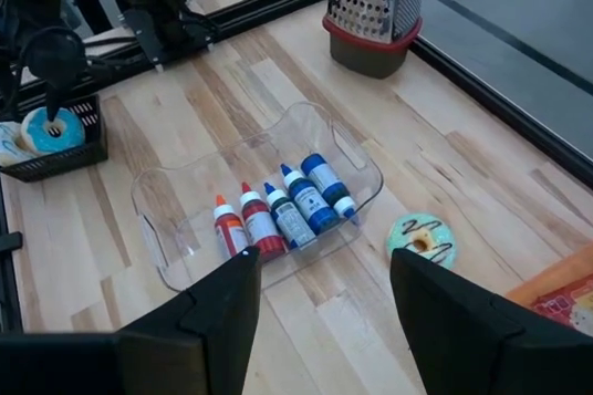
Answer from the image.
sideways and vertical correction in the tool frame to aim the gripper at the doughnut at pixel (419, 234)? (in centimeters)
14.3 cm right, 13.7 cm down
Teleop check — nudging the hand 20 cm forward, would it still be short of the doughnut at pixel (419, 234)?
yes
